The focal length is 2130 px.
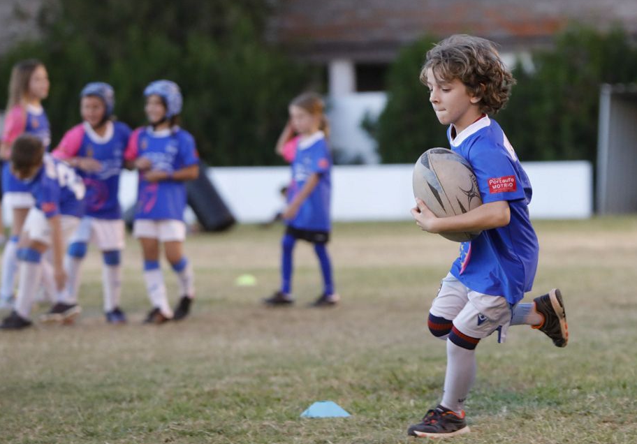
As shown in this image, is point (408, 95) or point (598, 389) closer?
point (598, 389)

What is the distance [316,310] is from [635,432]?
912 centimetres

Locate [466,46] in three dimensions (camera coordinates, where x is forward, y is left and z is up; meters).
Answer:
(8.57, -0.60, 0.71)

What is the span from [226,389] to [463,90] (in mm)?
2951

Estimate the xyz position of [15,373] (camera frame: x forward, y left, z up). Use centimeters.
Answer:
(1207, 172, -86)

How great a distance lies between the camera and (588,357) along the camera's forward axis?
12181 millimetres

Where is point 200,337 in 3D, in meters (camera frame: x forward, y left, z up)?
(14.90, 0.83, -0.81)

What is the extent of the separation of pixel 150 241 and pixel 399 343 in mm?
2981

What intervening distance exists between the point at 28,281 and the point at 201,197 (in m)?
19.1

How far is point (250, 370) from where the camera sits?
12.1 meters

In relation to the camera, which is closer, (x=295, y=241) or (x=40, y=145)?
(x=40, y=145)

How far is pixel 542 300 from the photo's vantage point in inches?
364

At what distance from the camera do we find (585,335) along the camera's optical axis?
45.6ft

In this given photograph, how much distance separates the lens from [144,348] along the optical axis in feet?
45.7

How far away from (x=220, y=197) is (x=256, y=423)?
85.1ft

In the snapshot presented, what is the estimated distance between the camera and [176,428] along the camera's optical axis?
9379 mm

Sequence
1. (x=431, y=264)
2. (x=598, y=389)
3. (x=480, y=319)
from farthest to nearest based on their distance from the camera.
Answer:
(x=431, y=264)
(x=598, y=389)
(x=480, y=319)

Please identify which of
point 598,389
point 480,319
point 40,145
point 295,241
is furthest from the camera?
point 295,241

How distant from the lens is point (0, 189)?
2965 centimetres

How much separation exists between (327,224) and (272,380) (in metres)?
7.11

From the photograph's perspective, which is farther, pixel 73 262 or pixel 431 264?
pixel 431 264

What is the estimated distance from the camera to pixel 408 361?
1237 cm

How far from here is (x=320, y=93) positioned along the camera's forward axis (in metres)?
50.1
